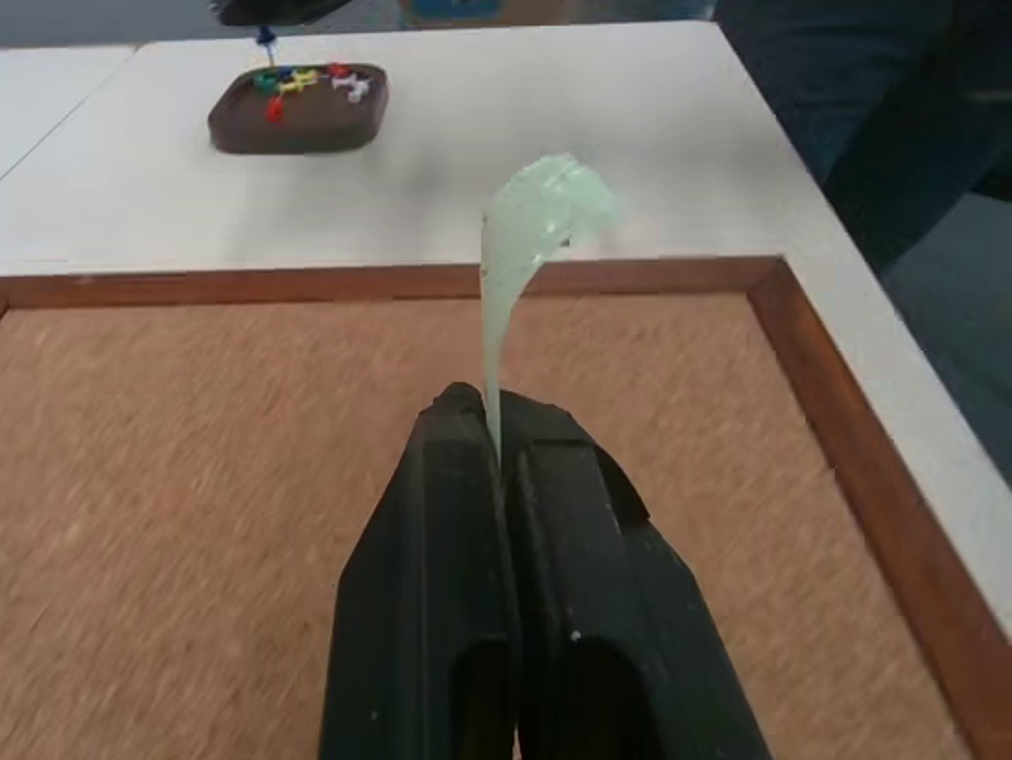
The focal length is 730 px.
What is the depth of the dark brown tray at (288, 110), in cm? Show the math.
Physical size ~ 9.2 cm
Edge pixels: (210, 114), (383, 106)
Size in the image = sqrt((383 - 210)**2 + (114 - 106)**2) = 173 px
Distance = focal length * physical size / size in the image = 730 * 9.2 / 173 = 38.8 cm
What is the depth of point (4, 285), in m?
0.269
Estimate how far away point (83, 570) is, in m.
0.176
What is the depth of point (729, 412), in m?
0.203
